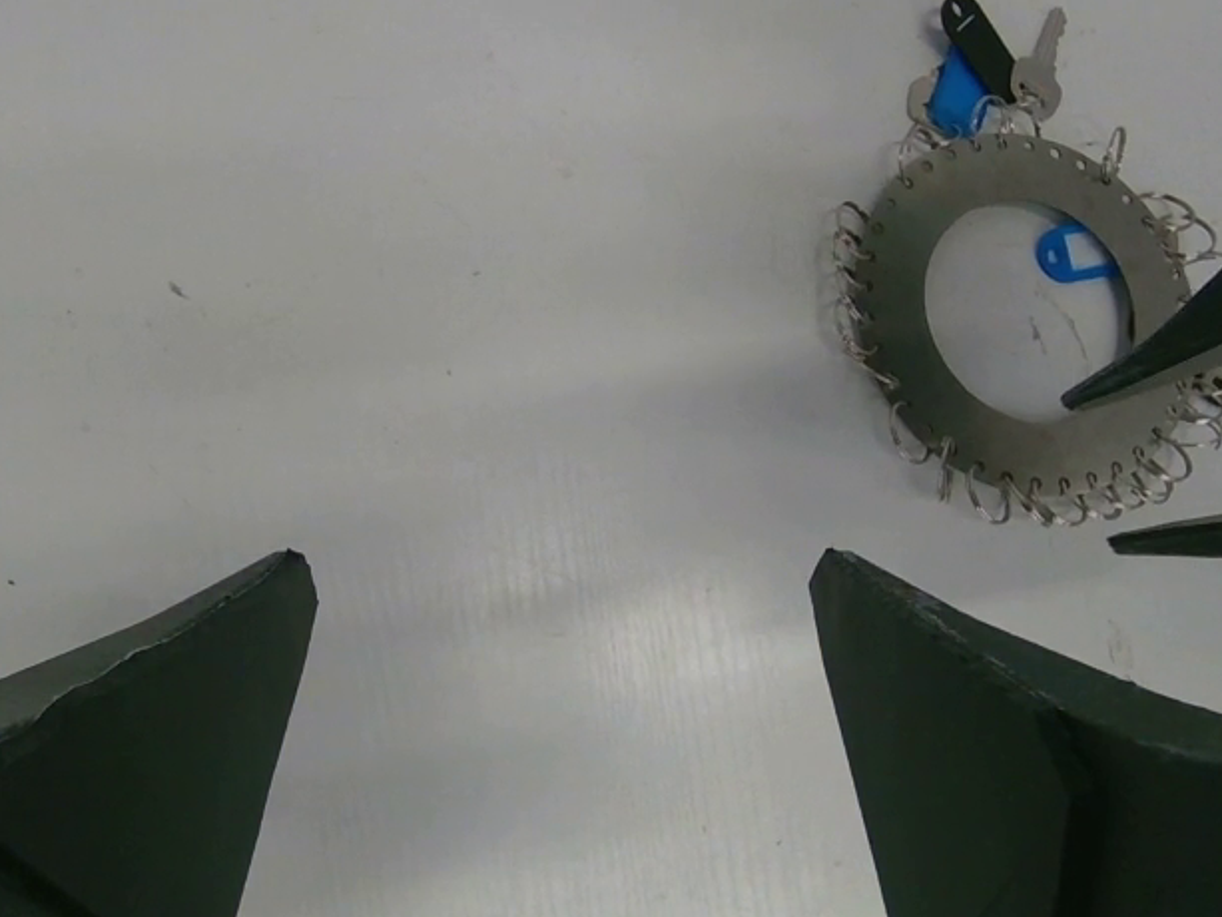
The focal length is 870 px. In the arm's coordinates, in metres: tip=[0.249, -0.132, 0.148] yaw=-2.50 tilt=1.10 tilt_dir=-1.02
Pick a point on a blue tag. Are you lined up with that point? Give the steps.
Blue tag: pixel (1053, 256)
Where the gripper would land if lowered straight down: (499, 609)
Error right in the picture ≈ 0.210 m
Error up in the picture ≈ 0.135 m
Picture right, in the arm's axes = (cos(yaw), sin(yaw)) = (cos(-2.50), sin(-2.50)) = (-0.801, -0.598)
Picture up, in the arm's axes = (-sin(yaw), cos(yaw)) = (0.598, -0.801)
Move = error right × picture right + error up × picture up = 0.210 × (-0.801, -0.598) + 0.135 × (0.598, -0.801) = (-0.087, -0.234) m
Goal = tip + move = (0.249, -0.132) + (-0.087, -0.234) = (0.162, -0.366) m
Length of the move = √((-0.087)² + (-0.234)²) = 0.250 m
Lined up (within 0.02 m)? 0.250 ≥ 0.02, so no
